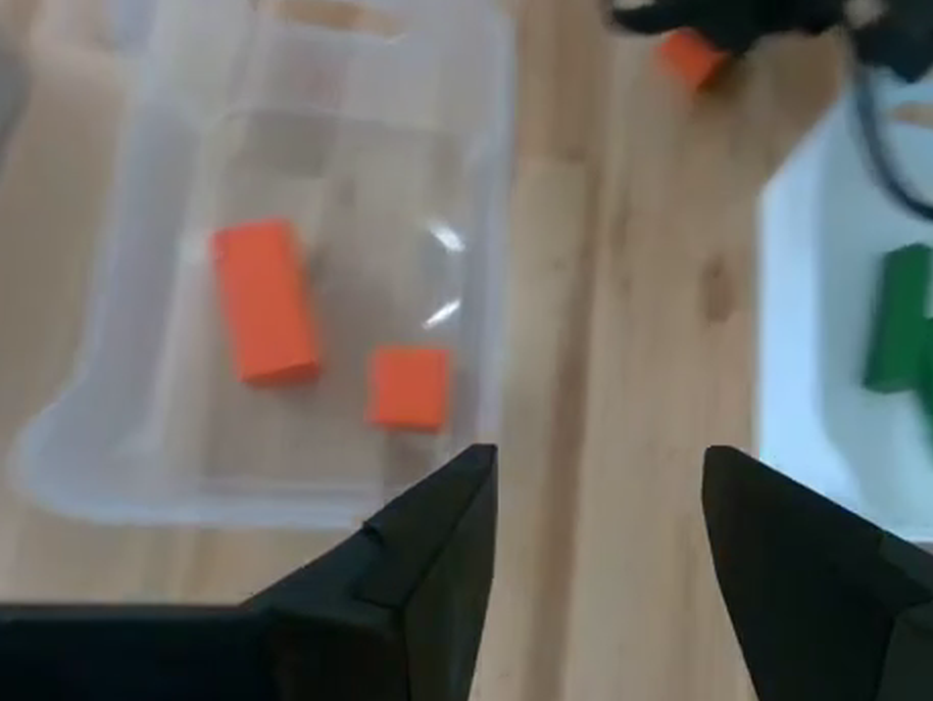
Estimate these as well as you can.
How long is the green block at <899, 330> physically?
~7.6 centimetres
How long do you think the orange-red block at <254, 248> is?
~6.5 centimetres
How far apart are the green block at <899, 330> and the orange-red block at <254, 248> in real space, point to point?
~29.8 centimetres
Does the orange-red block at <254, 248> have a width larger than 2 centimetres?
yes
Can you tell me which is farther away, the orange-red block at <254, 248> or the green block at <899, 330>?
the green block
